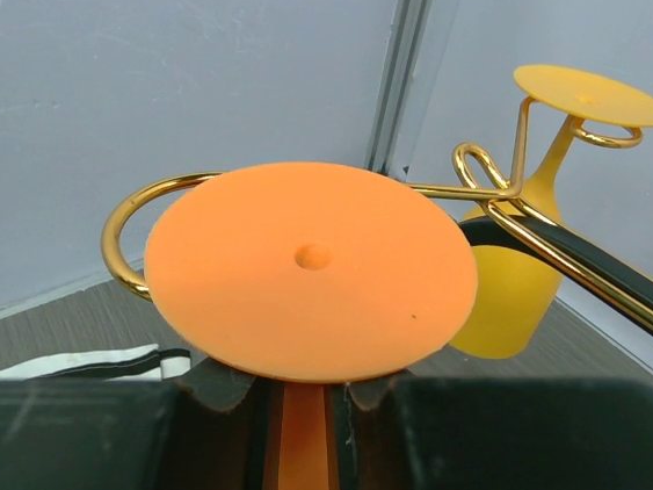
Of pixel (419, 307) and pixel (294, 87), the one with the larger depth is pixel (294, 87).
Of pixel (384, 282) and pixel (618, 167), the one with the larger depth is pixel (618, 167).
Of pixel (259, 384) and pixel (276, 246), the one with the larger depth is pixel (276, 246).
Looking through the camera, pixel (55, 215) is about 46 cm away.
